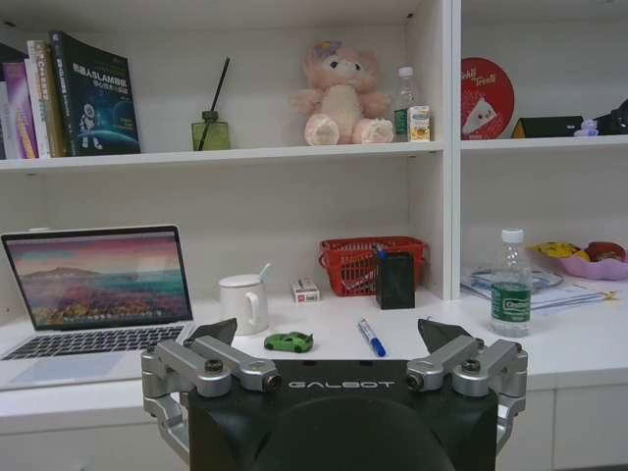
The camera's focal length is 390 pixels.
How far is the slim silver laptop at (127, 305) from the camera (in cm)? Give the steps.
Physical size ≈ 29.5 cm
Edge pixels: (28, 310), (189, 302)
Size in pixels = sqrt((189 - 28)^2 + (310 - 302)^2) = 161 px
Distance = focal length * physical size / size in pixels = 390 * 29.5 / 161 = 71.5 cm
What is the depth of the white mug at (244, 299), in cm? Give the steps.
Physical size ≈ 8.4 cm
Edge pixels: (220, 299), (266, 299)
Size in pixels = 266 - 220 = 46 px
Distance = focal length * physical size / size in pixels = 390 * 8.4 / 46 = 71.2 cm
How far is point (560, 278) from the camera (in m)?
0.891
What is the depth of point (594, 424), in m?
0.527
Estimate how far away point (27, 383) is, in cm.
53.4
